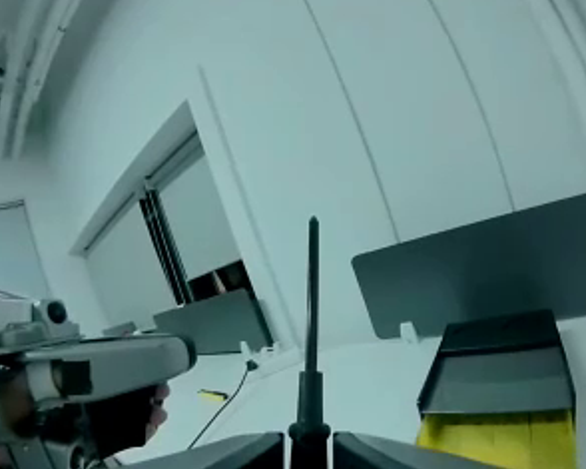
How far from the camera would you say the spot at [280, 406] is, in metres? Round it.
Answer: approx. 0.62 m
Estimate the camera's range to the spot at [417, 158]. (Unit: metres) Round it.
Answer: approx. 0.74 m
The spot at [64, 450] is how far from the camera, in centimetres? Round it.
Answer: approx. 14 cm
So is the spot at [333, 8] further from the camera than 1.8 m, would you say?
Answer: no
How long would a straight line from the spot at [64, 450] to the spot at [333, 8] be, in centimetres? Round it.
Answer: approx. 106 cm
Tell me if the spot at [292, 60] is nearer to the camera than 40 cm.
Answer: no
